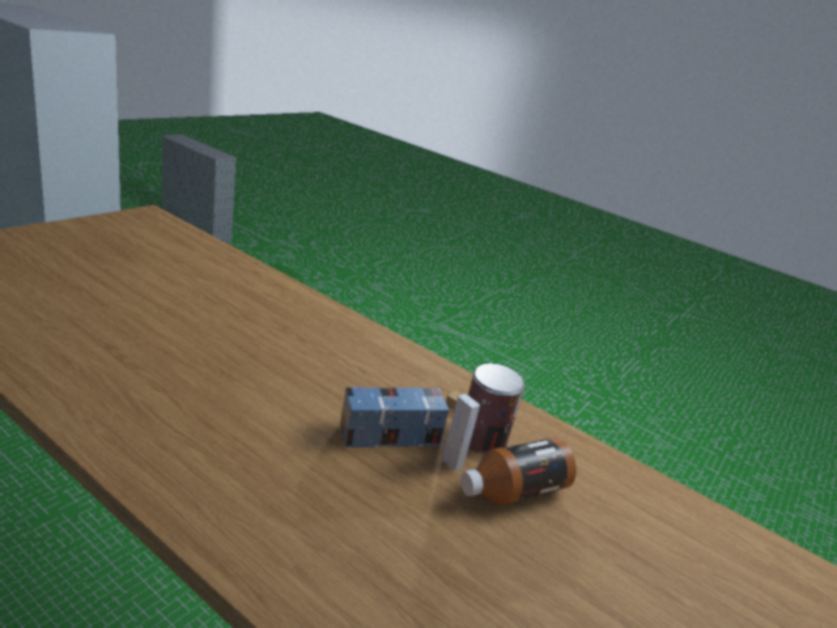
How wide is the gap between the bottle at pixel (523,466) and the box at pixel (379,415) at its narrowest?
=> about 0.08 m
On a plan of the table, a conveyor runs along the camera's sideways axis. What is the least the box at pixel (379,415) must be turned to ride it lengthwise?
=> about 14 degrees
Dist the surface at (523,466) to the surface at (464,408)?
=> about 0.10 m
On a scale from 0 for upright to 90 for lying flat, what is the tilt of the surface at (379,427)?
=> about 0 degrees
